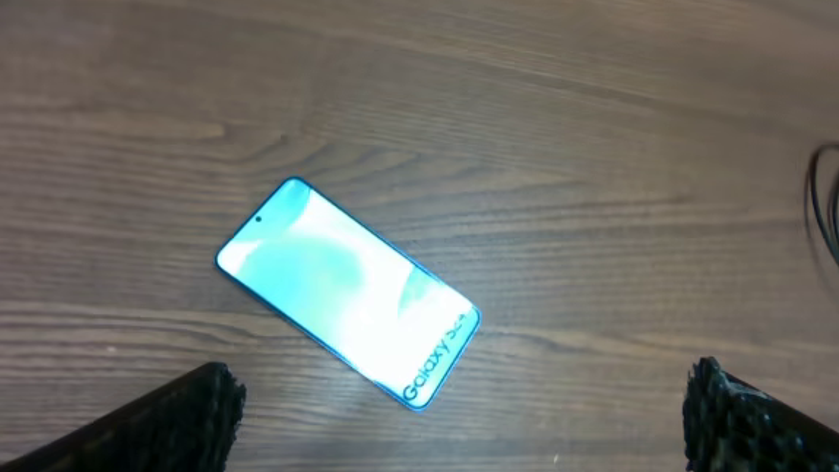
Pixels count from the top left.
Please tell me the depth of the phone as seen from the camera. Roughly is fine. Tell me briefly.
It's 295 millimeters away.
The phone, left or right of the fingertips, and how much? Roughly is fine. Tell me briefly.
Something like 74 millimeters left.
